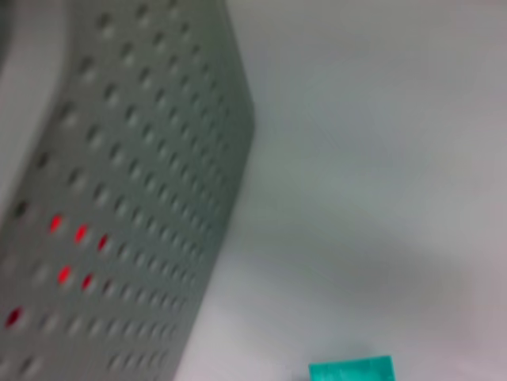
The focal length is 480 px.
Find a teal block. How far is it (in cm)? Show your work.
Pixel: (374, 368)
Endpoints: (309, 368), (393, 368)
Span in pixels = 393 - 309 = 84 px
Actual span: about 3.3 cm
Distance = focal length * actual span / span in pixels = 480 * 3.3 / 84 = 18.9 cm
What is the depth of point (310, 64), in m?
0.238
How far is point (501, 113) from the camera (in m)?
0.216
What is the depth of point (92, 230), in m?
0.112
